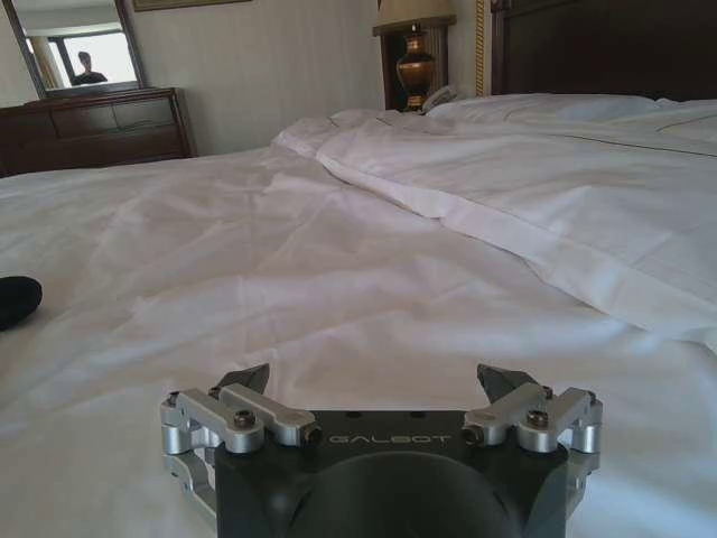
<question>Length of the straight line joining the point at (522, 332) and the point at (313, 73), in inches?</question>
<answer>138.3</answer>
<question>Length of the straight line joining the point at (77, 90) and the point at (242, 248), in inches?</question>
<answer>127.9</answer>
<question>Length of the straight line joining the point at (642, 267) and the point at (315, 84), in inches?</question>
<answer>138.7</answer>
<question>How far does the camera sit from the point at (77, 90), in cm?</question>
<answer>305.6</answer>
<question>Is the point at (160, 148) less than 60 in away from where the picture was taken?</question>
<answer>no</answer>
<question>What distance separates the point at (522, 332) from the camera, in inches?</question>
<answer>12.8</answer>
